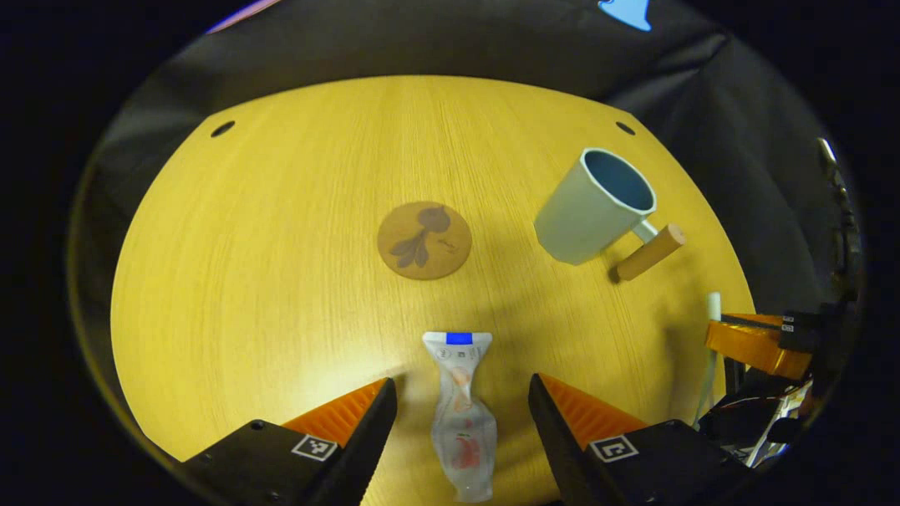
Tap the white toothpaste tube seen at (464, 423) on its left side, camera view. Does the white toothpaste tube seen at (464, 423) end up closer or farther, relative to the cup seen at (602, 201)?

closer

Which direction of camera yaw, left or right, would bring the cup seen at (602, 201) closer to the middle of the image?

right

